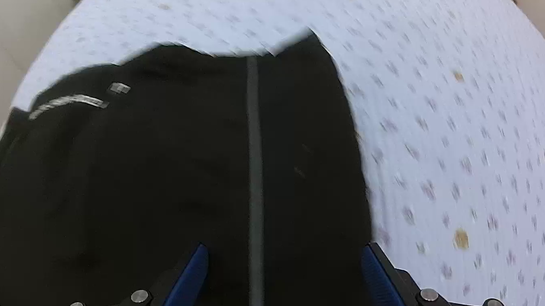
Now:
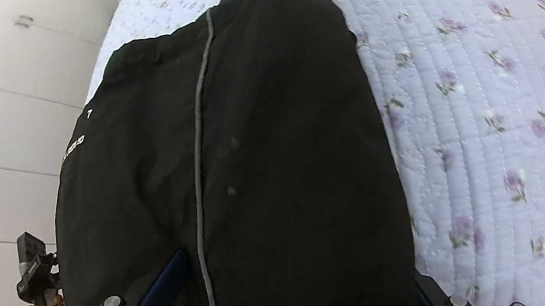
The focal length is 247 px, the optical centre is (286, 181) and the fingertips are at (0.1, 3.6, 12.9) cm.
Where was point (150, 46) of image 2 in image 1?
[193, 57]
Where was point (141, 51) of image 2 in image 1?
[185, 58]
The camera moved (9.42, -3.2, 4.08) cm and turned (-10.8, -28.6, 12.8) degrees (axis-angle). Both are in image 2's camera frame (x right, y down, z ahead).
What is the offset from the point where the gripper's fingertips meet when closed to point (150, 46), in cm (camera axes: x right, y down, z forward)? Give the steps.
In image 1: (193, 57)
Lens distortion: too large to triangulate
Depth by eye ≈ 15.3 cm
Right of the camera ≈ -10.9 cm
Down from the camera ≈ -10.9 cm
From the fingertips = (right, down, depth) - fingertips = (-10.9, -10.9, 15.3) - (0.1, 3.6, 12.9) = (-11.0, -14.5, 2.4) cm
Between the fingers? no
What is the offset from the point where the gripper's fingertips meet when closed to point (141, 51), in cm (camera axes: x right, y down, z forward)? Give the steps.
In image 1: (185, 58)
Lens distortion: too large to triangulate
Depth by eye ≈ 15.2 cm
Right of the camera ≈ -11.6 cm
Down from the camera ≈ -10.5 cm
From the fingertips = (right, down, depth) - fingertips = (-11.6, -10.5, 15.2) - (0.1, 3.6, 12.9) = (-11.7, -14.1, 2.3) cm
Between the fingers? no
